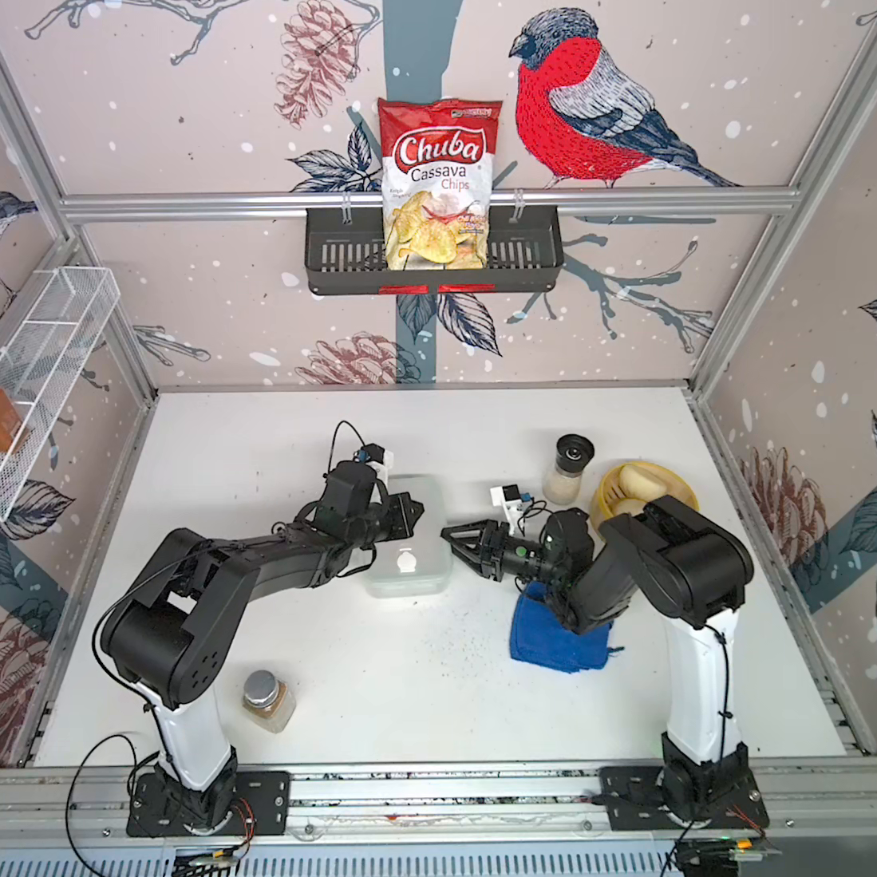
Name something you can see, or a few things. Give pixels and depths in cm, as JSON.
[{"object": "aluminium front rail", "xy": [88, 801], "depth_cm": 76.1}, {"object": "salt grinder black top", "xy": [574, 452], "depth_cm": 97.7}, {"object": "small jar silver lid", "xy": [262, 689], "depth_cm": 74.0}, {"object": "red cassava chips bag", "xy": [436, 156], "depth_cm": 86.5}, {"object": "aluminium horizontal frame bar", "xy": [73, 205], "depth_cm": 94.2}]
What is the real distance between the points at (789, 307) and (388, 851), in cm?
104.4
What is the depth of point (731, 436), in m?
1.181
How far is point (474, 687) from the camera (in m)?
0.850
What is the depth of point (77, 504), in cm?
103.0
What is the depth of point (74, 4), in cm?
76.1
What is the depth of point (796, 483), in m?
0.993
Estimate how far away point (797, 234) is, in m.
0.971
